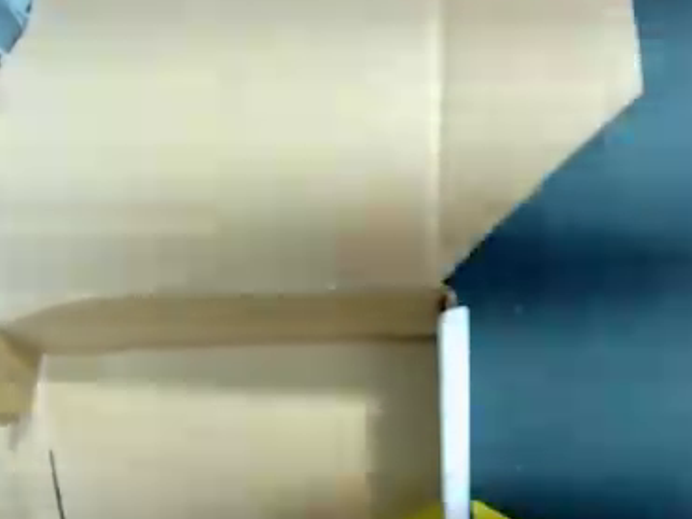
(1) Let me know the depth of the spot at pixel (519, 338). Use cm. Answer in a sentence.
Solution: The spot at pixel (519, 338) lies at roughly 10.3 centimeters from the camera.
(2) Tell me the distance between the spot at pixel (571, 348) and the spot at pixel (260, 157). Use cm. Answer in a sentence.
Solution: The 3D distance between the spot at pixel (571, 348) and the spot at pixel (260, 157) comes to 12.7 centimeters.
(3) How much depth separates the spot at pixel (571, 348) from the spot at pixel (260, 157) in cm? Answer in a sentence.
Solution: Depth-wise, the spot at pixel (260, 157) exceeds the spot at pixel (571, 348) by 4.5 centimeters.
